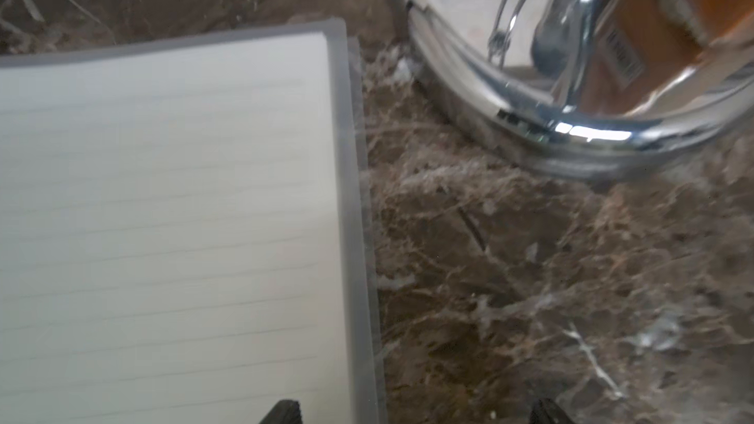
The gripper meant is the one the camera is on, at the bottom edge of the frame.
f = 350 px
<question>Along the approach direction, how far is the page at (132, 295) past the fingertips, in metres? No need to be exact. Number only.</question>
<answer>0.03</answer>
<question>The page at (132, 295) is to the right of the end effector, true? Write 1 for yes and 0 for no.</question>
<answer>0</answer>
